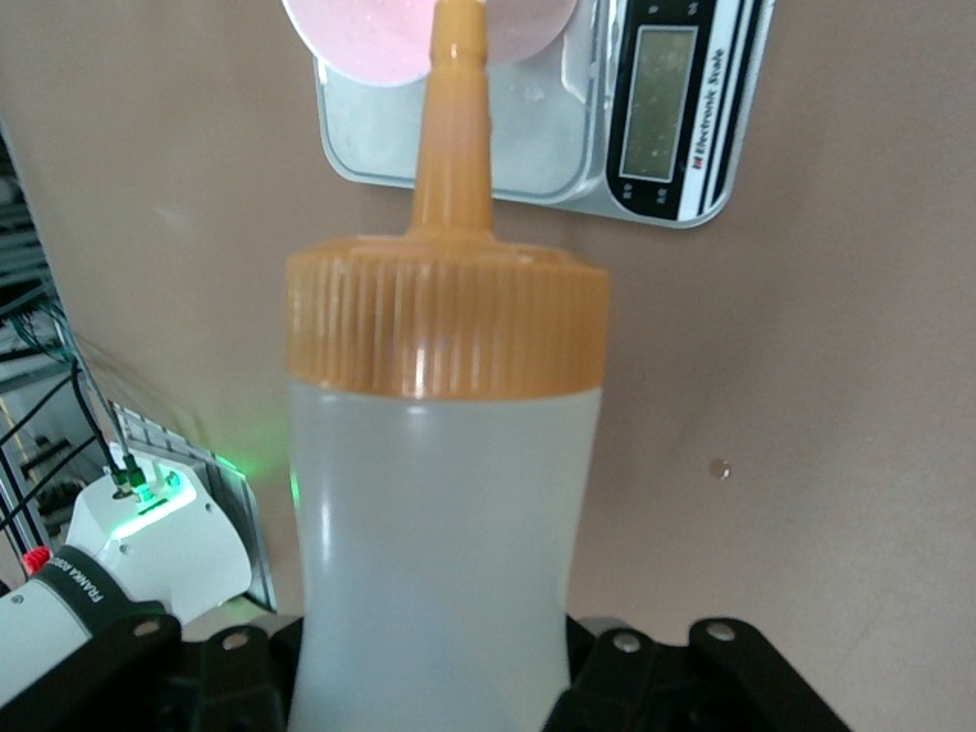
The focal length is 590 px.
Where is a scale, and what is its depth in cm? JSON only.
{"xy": [621, 121], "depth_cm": 23.8}
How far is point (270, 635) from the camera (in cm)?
11.0
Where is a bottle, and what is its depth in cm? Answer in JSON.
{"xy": [446, 343], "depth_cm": 7.4}
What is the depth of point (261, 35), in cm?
34.5
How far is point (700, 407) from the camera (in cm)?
29.1
